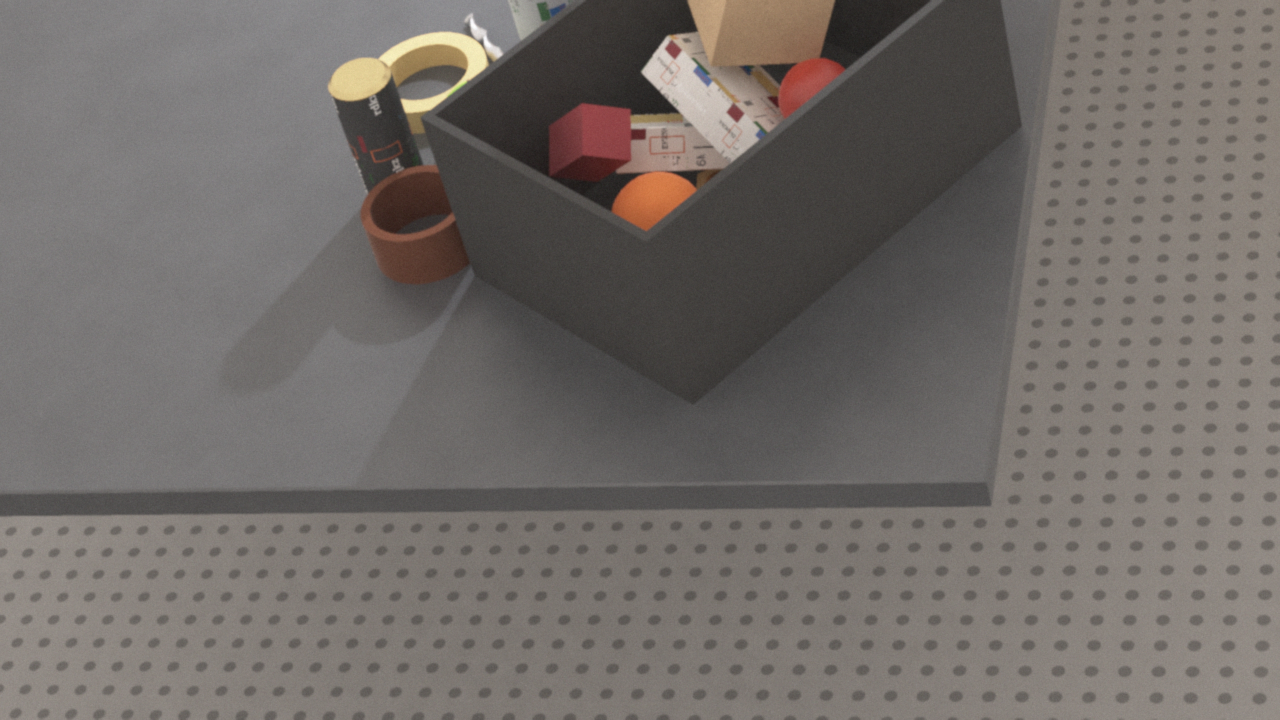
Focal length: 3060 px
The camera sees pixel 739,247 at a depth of two hundred twenty-nine centimetres.
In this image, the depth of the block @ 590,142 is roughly two hundred thirty-nine centimetres.
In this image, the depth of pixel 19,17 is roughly two hundred ninety centimetres.
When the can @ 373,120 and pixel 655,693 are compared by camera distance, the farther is pixel 655,693.
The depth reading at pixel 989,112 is two hundred forty-four centimetres.
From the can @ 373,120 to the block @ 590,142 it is twenty-one centimetres.
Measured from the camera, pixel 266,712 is three hundred twelve centimetres away.
